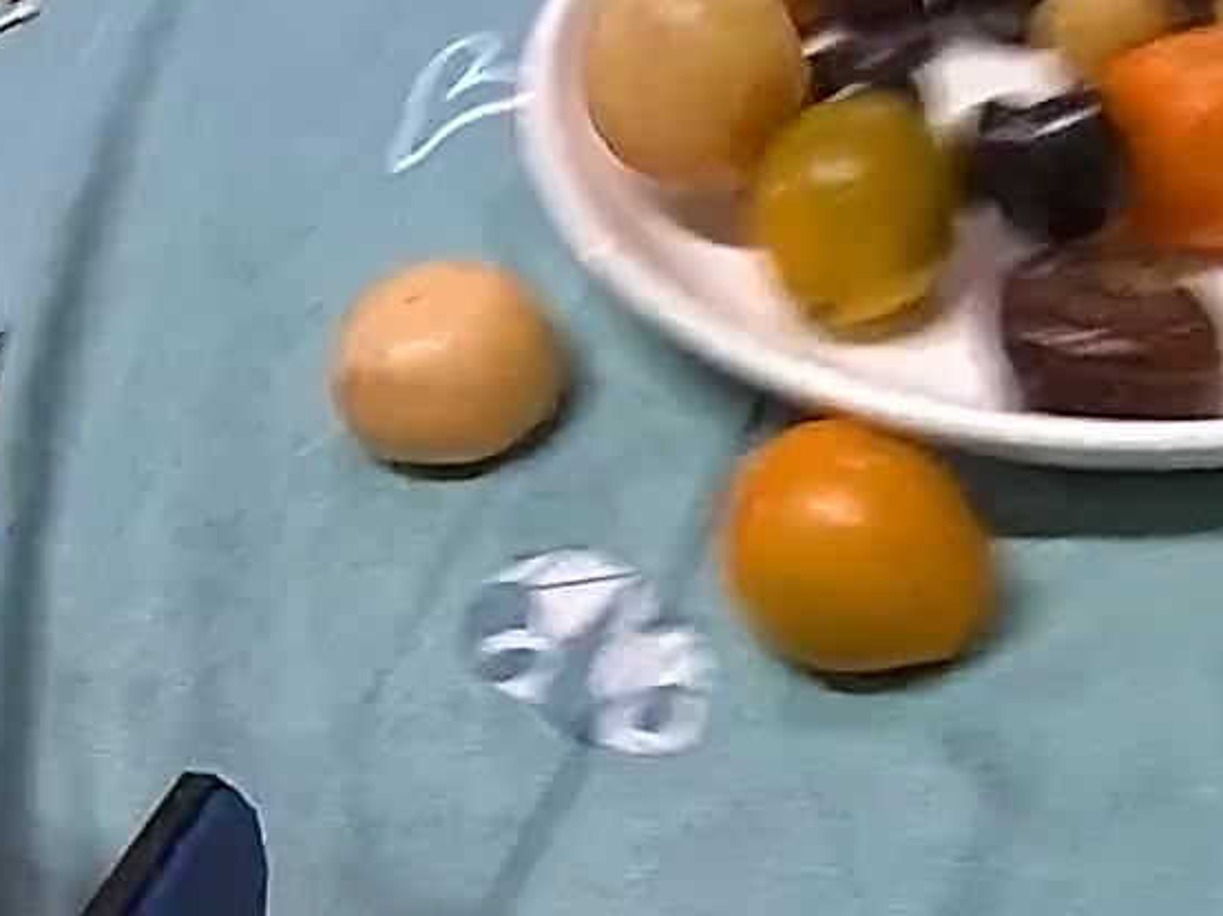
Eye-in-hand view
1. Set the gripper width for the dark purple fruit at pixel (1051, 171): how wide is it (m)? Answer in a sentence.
It measures about 0.028 metres.
